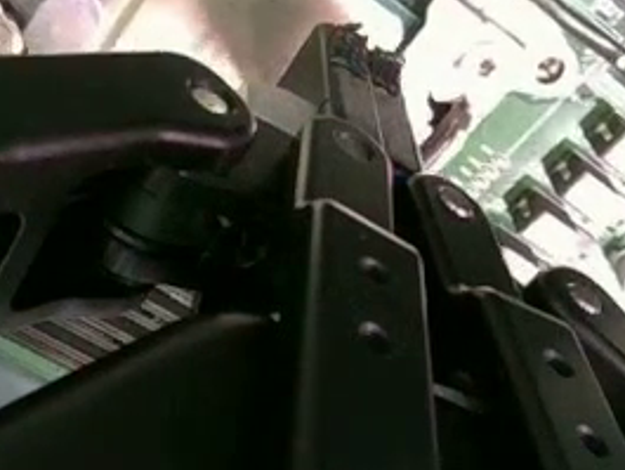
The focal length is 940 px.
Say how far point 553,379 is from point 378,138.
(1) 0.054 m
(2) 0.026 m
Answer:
1
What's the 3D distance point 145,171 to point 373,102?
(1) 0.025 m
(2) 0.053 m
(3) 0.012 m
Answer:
2
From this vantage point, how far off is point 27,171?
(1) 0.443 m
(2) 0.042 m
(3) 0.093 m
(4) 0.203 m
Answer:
3
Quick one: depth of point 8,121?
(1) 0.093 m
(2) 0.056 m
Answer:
1
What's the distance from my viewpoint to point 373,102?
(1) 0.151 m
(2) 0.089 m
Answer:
1
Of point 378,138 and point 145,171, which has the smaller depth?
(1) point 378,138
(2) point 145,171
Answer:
2
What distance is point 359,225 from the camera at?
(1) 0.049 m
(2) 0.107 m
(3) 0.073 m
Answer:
2
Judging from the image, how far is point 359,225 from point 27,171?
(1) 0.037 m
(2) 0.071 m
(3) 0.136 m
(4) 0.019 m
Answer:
1
